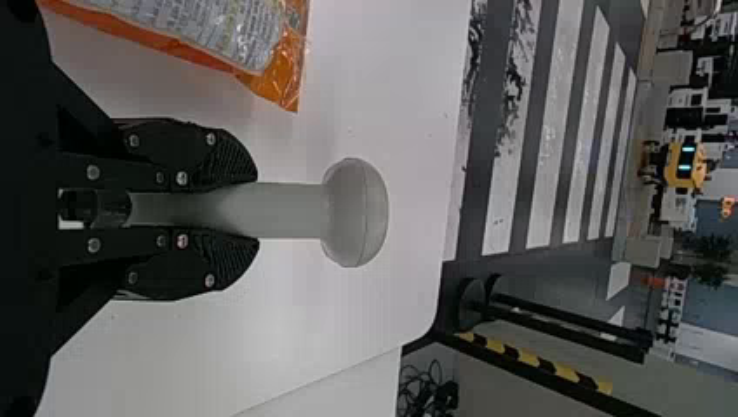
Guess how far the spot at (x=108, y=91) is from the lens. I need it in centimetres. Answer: 23.7 centimetres.
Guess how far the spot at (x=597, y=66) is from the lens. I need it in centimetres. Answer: 372.7 centimetres.
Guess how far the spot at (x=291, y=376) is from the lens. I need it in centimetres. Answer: 37.9 centimetres.
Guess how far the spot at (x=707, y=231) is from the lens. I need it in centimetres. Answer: 981.8 centimetres.
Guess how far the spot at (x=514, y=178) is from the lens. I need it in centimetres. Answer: 256.1 centimetres.
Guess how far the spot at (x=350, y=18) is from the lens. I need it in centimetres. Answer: 37.9 centimetres.
